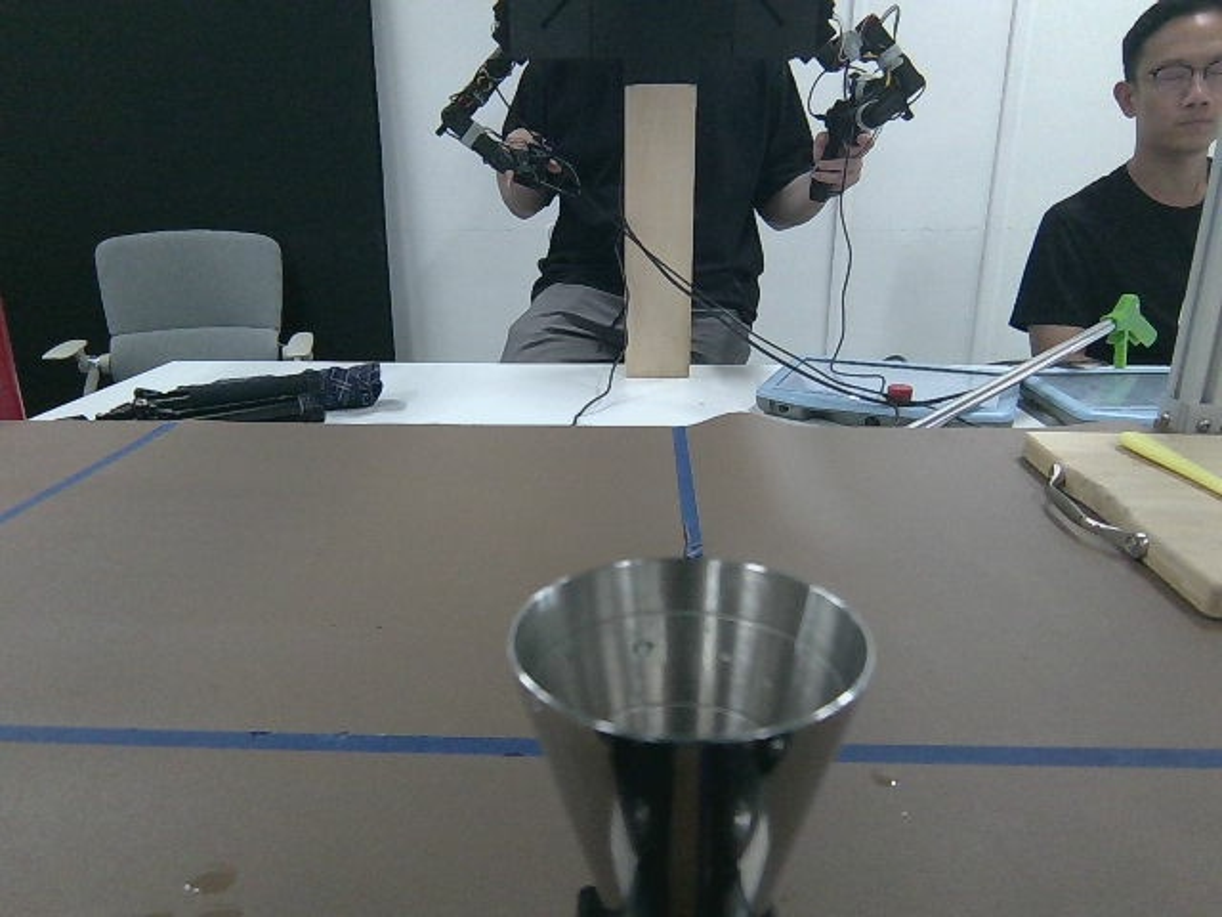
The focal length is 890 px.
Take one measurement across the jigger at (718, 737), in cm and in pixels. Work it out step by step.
Physical span ≈ 5.8 cm
Opposite edges: (539, 737), (839, 737)
Apparent span = 839 - 539 = 300 px
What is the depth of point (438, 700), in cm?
34.5
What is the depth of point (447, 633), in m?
0.395
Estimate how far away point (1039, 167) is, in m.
2.428
